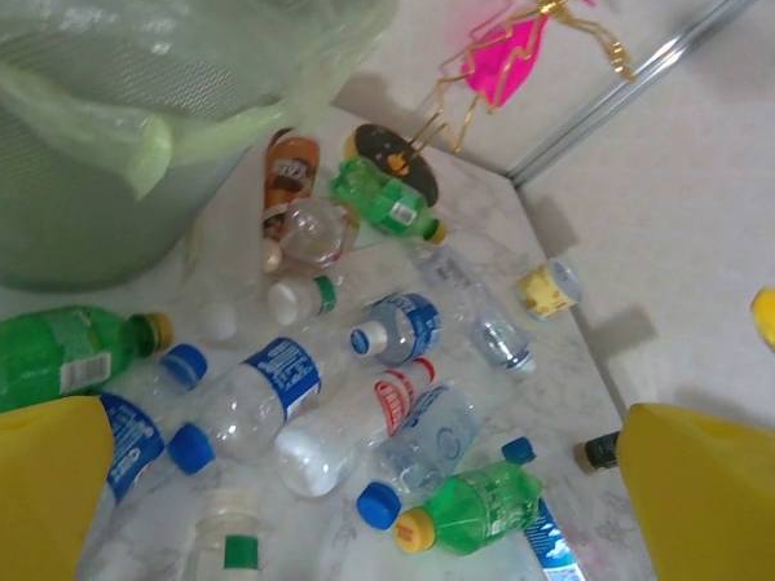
Are my finger tips less than 72 cm off from the yellow cap at (414, 528)? Yes
Is the green bottle at (492, 502) still farther away than 10 cm along the line the tool tip is pointing? Yes
how far should the hand go to the side and up or down to be in front of the green bottle at (492, 502)
(in cm) About 10.6 cm to the right and 30.4 cm down.
How much reach is still needed along the approach axis to get level with the white cap at (368, 338)? (in cm) Still 30.4 cm.
